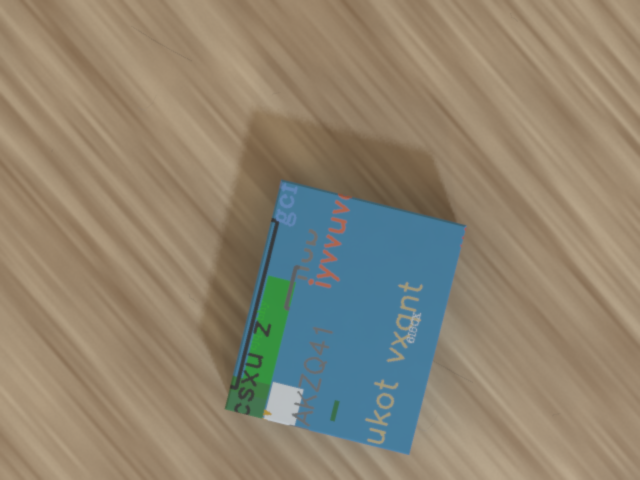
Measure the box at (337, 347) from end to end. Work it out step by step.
Actual size ≈ 8.6 cm
Edges: (316, 431), (374, 202)
Size in pixels = √((374 − 316)² + (431 − 202)²) = 236 px
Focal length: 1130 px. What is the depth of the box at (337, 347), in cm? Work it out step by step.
Distance = focal length × actual size / size in pixels = 1130 × 8.6 / 236 = 41.2 cm
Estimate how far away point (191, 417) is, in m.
0.44
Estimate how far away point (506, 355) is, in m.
0.44
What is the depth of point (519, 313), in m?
0.44
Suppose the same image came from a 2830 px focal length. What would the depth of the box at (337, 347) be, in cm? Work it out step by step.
Distance = focal length × actual size / size in pixels = 2830 × 8.6 / 236 = 103.1 cm
